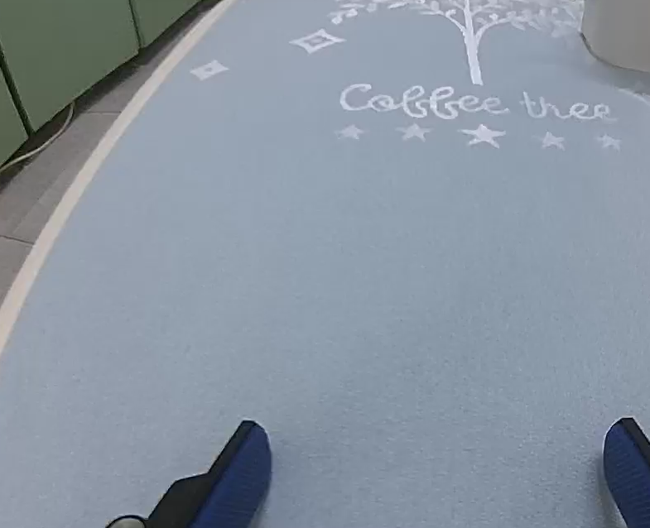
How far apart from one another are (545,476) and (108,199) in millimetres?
188

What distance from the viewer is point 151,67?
1.487 metres

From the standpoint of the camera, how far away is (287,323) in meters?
0.148

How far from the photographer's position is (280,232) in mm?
174

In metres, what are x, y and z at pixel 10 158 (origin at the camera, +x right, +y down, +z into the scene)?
(-0.888, -0.291, 1.190)

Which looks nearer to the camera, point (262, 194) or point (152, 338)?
point (152, 338)

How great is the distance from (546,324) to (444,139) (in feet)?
0.314

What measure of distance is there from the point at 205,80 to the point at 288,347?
0.582ft

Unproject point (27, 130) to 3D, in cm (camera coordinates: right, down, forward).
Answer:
(-84.5, -36.7, 120.5)

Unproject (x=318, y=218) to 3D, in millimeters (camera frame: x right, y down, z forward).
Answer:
(-2, -16, 176)

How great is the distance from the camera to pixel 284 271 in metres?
0.162

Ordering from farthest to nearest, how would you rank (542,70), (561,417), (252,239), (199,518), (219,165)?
(542,70)
(219,165)
(252,239)
(561,417)
(199,518)

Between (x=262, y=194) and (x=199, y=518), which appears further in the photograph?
(x=262, y=194)

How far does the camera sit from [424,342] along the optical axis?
0.138m

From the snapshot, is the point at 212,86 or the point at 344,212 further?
the point at 212,86

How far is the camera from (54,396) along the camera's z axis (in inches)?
5.47

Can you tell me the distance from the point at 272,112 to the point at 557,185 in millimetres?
130

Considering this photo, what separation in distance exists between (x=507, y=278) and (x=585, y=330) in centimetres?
3.0

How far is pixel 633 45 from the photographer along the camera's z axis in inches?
9.25

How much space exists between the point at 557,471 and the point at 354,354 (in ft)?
0.205

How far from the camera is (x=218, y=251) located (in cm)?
17.1

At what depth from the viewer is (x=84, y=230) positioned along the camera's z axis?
0.616 ft

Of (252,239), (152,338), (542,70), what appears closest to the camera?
(152,338)
